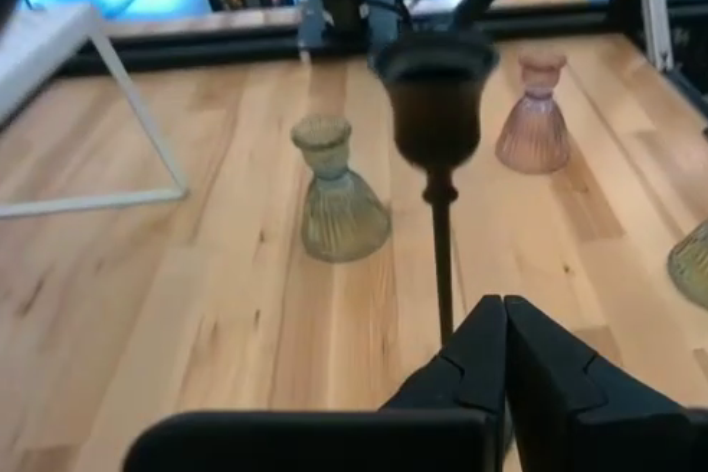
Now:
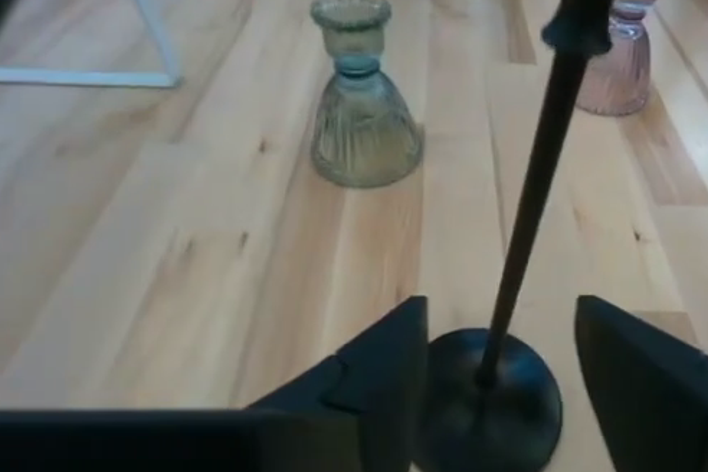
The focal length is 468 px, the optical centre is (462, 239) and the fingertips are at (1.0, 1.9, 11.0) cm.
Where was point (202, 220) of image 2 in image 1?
[222, 306]
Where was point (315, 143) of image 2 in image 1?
[304, 230]
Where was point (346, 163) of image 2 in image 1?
[330, 244]
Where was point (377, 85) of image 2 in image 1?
[348, 181]
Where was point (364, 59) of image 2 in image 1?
[336, 166]
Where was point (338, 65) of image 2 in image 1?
[316, 172]
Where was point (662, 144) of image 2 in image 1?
[584, 191]
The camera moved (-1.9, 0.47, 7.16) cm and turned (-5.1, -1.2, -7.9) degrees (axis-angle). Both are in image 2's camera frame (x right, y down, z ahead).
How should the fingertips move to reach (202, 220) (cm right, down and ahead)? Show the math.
Same point in image 1: (222, 306)
Lens distortion: small
Corrected for the turn = (222, 306) rotated by (5.1, 1.2, 7.9) degrees = (232, 231)
Shift in x = 232 − 202 = 30 px
Pixels from centre = 232 − 462 = -230 px
Depth = (focal length × move right − pixels from centre × move ahead) / shift = (468 × (-1.9) − (-230) × 7.16) / 30 = (-889.2 − (-1646.8)) / 30 = 757.6 / 30 = 25.3 cm
Right of the camera = (x − centre x) × depth / focal length = (202 − 462) × 25.3 / 468 = -14.1 cm
Down from the camera = (y − centre y) × depth / focal length = (220 − 239) × 25.3 / 468 = -1.0 cm
From the fingertips = (right, down, depth) − fingertips = (-14.1, -1.0, 25.3) − (1.0, 1.9, 11.0) = (-15.1, -2.9, 14.3) cm
Is that point where the fingertips would close? no
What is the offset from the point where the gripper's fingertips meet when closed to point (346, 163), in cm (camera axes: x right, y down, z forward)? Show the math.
Same point in image 1: (330, 244)
Lens distortion: small
Corrected for the turn = (330, 244) rotated by (5.1, 1.2, 7.9) degrees = (343, 185)
Shift in y = 185 − 163 = 22 px
Pixels from centre = 185 − 239 = -54 px
Depth = (focal length × move down − pixels from centre × move ahead) / shift = (468 × 0.47 − (-54) × 7.16) / 22 = (219.96 − (-386.64)) / 22 = 606.6 / 22 = 27.6 cm
Right of the camera = (x − centre x) × depth / focal length = (346 − 462) × 27.6 / 468 = -6.8 cm
Down from the camera = (y − centre y) × depth / focal length = (163 − 239) × 27.6 / 468 = -4.5 cm
From the fingertips = (right, down, depth) − fingertips = (-6.8, -4.5, 27.6) − (1.0, 1.9, 11.0) = (-7.8, -6.4, 16.6) cm
Is that point where the fingertips would close? no
